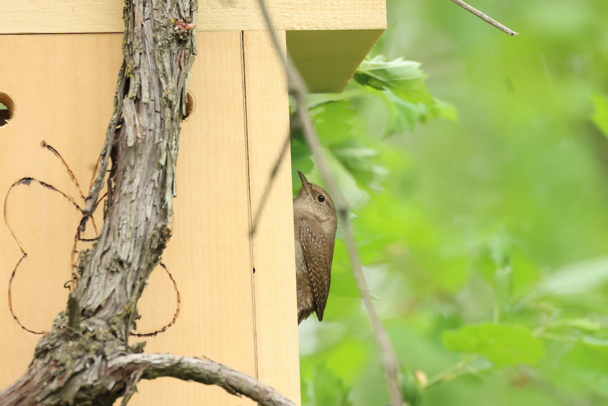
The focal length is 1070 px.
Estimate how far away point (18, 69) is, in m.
0.556
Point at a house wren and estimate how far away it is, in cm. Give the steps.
Location: (313, 247)
Edges: (313, 183), (316, 317)
Size in pixels = √((316 - 313)² + (317 - 183)²) = 134 px
True size ≈ 8.6 cm
Depth = focal length · true size / size in pixels = 1070 · 8.6 / 134 = 68.7 cm
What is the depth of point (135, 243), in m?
0.479
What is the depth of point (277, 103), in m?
0.579
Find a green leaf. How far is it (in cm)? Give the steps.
Location: (496, 342)
Edges: (443, 335), (544, 351)
Size in pixels = √((544 - 443)² + (351 - 335)²) = 102 px
True size ≈ 6.3 cm
Depth = focal length · true size / size in pixels = 1070 · 6.3 / 102 = 66.1 cm
